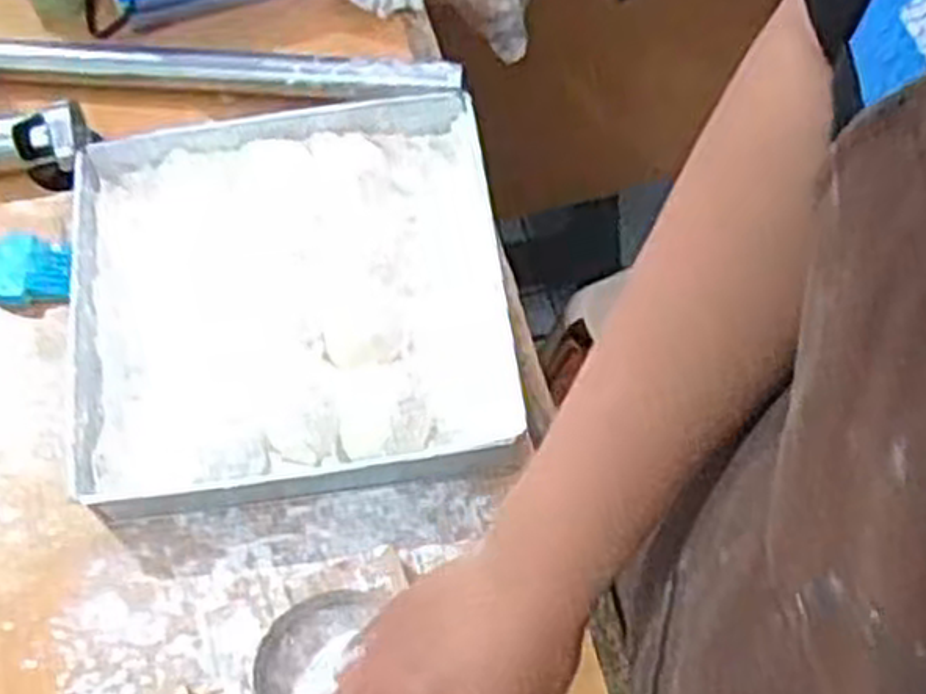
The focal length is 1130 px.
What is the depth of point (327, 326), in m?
0.597
